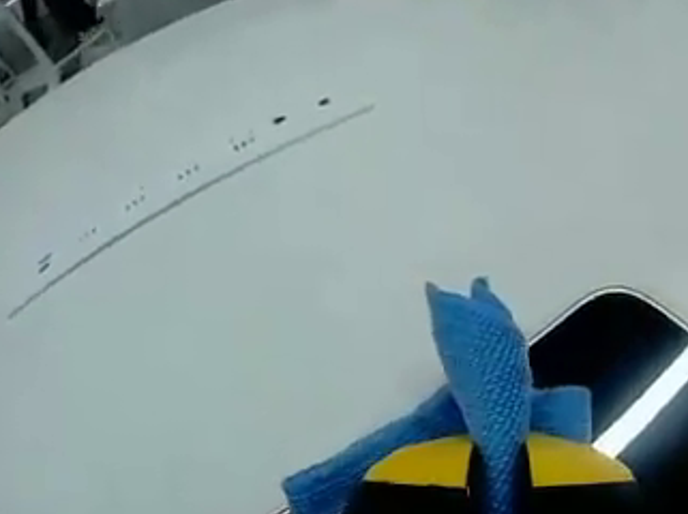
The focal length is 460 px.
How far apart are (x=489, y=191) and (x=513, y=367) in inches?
4.56

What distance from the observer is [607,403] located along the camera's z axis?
11.9 cm

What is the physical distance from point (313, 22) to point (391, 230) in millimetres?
374

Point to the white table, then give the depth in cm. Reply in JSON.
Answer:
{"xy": [483, 142], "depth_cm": 23.6}

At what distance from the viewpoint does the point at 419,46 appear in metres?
0.354

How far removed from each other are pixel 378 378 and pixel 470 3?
43.3 centimetres

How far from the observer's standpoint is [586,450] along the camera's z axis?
0.084 m

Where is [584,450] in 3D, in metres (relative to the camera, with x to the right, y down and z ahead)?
(0.050, 0.045, 0.084)

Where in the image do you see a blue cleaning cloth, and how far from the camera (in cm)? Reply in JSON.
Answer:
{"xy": [476, 358], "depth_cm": 11.4}

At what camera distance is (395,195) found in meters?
0.221

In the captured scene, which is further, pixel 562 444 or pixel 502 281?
pixel 502 281

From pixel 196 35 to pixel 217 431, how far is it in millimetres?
595

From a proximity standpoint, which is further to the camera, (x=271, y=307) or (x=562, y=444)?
(x=271, y=307)

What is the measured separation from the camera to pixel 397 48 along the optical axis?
1.185 ft

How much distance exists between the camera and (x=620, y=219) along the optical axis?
0.568 feet

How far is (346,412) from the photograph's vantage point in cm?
15.1

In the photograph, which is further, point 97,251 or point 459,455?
point 97,251

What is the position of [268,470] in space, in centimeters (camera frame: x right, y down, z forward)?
(-3.0, 7.2, 14.3)

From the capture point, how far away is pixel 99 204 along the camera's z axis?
30.2 centimetres
